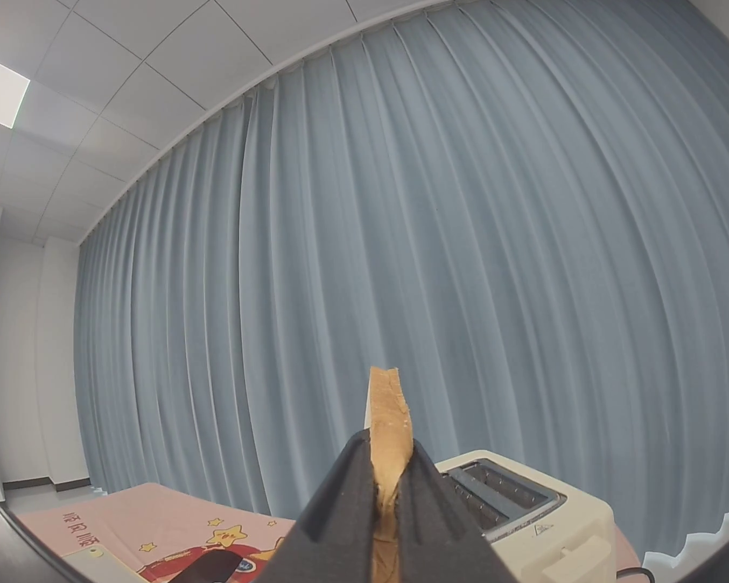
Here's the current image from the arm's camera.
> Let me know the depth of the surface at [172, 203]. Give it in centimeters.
172cm
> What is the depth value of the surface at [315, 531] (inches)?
2in
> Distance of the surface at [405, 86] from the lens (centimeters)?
114cm
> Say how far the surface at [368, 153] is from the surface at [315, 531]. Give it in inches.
50in
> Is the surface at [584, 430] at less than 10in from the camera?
No
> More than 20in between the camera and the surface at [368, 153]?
Yes
